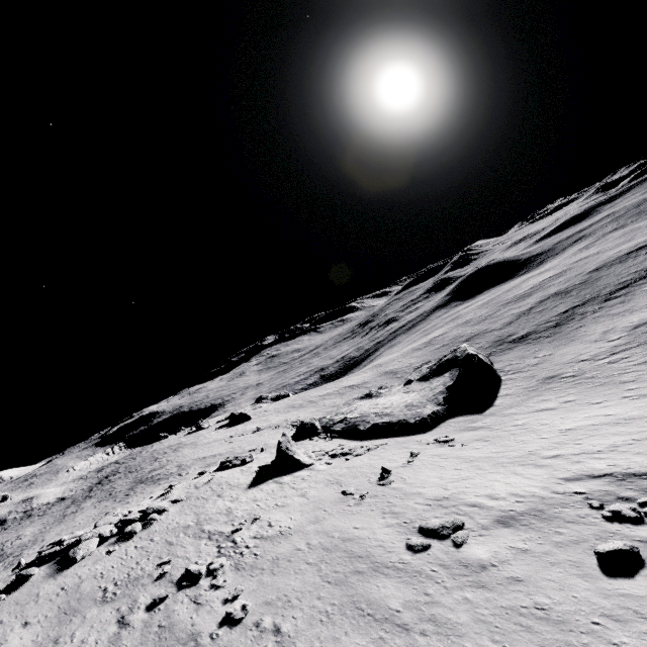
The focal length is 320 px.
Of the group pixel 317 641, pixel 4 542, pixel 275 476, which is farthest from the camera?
pixel 4 542

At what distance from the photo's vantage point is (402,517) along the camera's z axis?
16781mm

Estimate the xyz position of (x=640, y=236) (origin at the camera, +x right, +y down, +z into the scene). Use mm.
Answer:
(72987, -20138, 74500)

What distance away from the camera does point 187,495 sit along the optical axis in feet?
84.5

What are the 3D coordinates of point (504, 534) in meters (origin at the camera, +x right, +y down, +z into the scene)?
(7.70, 8.94, 13.72)

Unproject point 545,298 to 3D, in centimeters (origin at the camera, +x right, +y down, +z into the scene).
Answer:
(4742, -529, 6912)

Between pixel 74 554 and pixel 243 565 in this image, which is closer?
pixel 243 565

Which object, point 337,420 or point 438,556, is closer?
point 438,556

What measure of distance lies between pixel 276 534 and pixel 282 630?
250 inches

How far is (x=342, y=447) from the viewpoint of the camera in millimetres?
31266

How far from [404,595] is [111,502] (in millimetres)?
41548

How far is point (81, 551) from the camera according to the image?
18625 millimetres

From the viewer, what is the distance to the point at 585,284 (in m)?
62.8

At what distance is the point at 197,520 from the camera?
21.1 m

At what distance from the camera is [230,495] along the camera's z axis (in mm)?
23844

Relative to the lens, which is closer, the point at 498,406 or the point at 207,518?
the point at 207,518

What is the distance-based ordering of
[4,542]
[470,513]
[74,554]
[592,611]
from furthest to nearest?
[4,542], [74,554], [470,513], [592,611]

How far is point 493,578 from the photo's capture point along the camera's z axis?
1158 cm

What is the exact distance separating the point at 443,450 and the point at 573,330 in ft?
117

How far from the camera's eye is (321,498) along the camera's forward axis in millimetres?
20828

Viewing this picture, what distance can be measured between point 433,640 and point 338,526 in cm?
796

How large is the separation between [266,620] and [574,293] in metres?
72.2

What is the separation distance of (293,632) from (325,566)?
10.3ft
